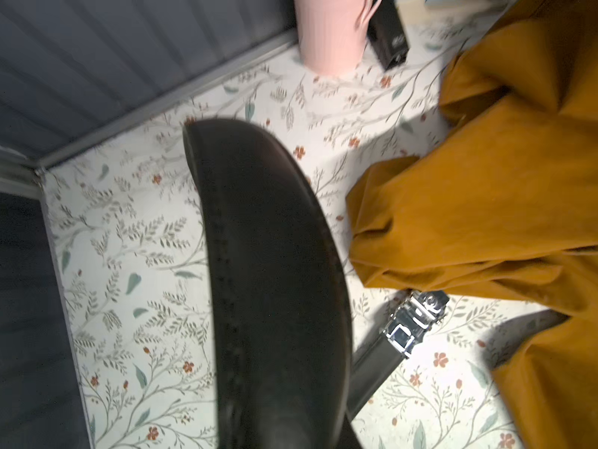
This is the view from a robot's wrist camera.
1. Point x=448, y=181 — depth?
0.26 metres
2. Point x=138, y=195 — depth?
0.36 metres
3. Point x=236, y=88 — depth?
0.37 metres
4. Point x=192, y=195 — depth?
0.35 metres
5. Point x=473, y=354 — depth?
0.29 metres
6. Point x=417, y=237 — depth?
0.24 metres
